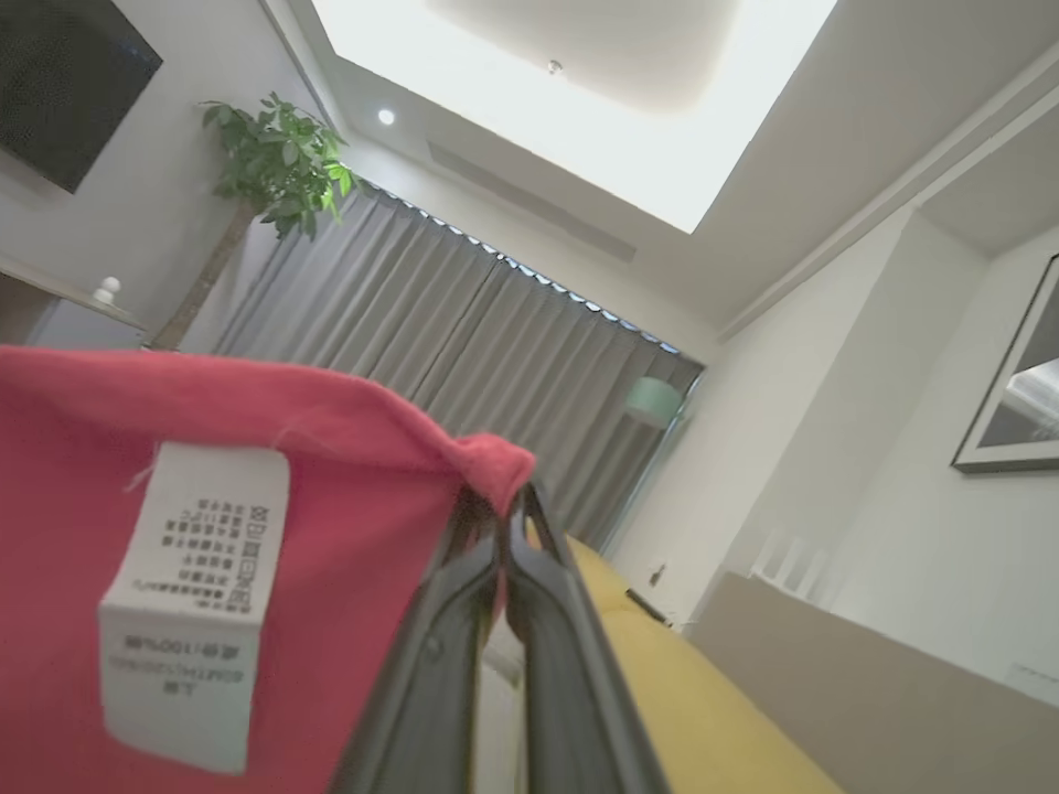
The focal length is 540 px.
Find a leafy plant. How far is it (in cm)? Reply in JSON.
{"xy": [288, 174], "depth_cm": 293.3}
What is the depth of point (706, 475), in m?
2.180
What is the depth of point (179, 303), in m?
3.217
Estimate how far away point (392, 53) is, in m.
2.917
